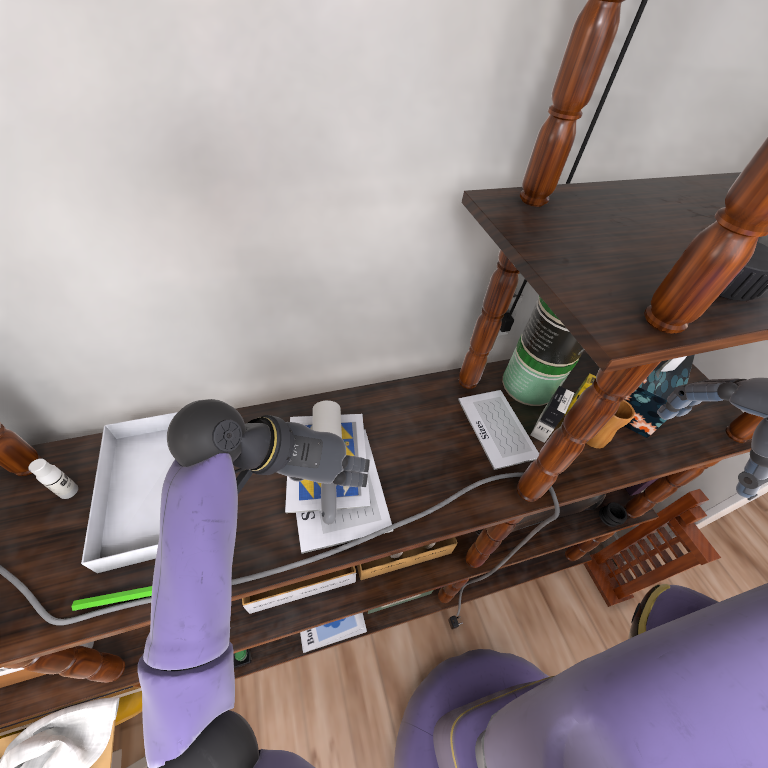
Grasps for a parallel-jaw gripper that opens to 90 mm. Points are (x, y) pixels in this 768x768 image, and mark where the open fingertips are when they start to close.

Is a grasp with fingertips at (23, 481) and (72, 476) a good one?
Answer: Yes

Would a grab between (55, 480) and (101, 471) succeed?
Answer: No

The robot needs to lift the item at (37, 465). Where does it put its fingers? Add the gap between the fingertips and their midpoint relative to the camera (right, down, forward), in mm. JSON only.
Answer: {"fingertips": [[33, 487], [65, 463]], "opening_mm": 48, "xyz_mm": [-516, 141, 619]}

